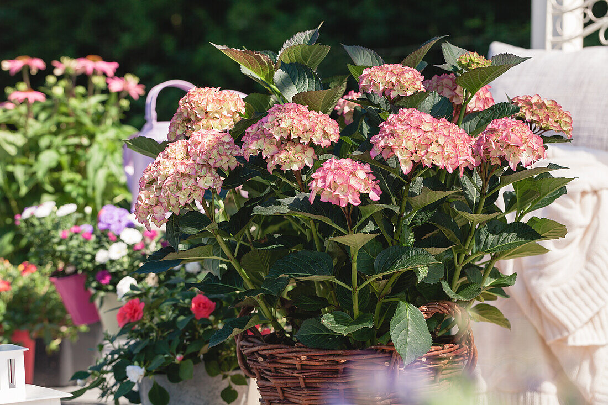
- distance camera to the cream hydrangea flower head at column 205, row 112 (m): 1.43
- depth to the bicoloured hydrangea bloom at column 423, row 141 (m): 1.24
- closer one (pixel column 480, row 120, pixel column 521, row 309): pixel column 480, row 120
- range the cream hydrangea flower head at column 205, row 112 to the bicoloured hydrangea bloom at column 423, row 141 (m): 0.38
